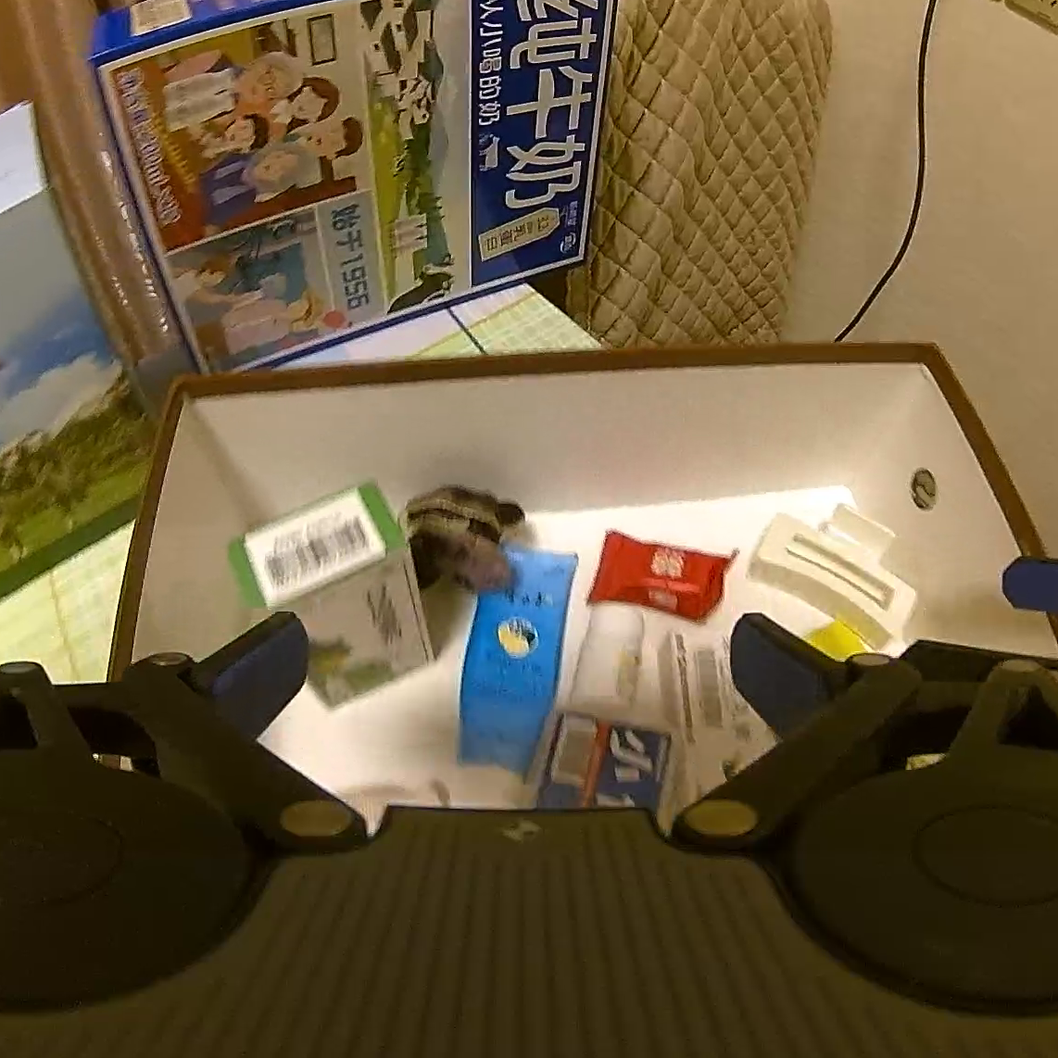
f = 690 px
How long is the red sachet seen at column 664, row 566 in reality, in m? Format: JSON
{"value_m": 0.061}

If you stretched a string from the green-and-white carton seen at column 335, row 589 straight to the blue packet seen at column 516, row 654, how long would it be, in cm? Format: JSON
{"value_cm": 11.7}

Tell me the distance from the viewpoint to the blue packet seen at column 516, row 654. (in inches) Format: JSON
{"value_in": 11.9}

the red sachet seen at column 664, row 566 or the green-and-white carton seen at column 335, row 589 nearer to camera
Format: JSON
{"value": "green-and-white carton"}

